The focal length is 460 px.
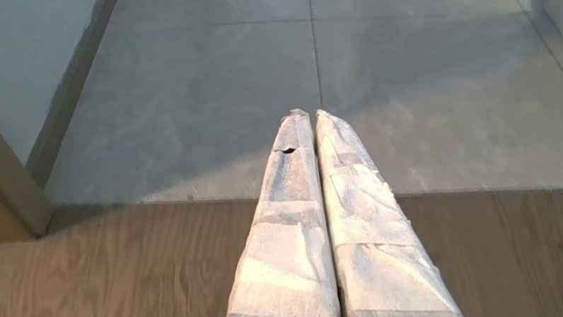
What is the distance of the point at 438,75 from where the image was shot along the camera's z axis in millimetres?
1161

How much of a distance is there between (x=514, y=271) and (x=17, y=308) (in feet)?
2.842

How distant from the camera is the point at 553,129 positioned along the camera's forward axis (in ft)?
3.388

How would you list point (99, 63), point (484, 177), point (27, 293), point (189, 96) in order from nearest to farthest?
point (27, 293), point (484, 177), point (189, 96), point (99, 63)

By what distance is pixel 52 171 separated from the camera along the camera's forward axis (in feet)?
3.225

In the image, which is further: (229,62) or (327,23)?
(327,23)

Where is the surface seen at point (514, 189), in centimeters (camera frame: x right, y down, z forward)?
(46.5, 6.2, 93.2)

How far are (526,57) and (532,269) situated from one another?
0.621 metres

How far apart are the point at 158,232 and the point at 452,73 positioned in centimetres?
80.3

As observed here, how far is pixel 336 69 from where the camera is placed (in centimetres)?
118.4

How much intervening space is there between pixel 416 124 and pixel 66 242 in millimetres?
775

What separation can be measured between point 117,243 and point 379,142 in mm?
580

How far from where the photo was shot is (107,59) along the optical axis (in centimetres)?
123.4

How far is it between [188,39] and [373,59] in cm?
51.4

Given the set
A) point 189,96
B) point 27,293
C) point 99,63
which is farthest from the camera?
point 99,63

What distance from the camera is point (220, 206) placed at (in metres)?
0.918

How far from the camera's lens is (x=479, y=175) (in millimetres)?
955

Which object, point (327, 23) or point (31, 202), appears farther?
point (327, 23)

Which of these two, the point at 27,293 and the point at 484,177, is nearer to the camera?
the point at 27,293

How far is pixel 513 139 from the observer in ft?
3.336

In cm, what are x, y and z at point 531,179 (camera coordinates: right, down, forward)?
(50.7, 4.2, 94.7)

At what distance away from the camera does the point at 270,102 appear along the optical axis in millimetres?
1110

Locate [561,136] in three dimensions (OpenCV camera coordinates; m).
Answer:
(0.613, -0.049, 1.019)
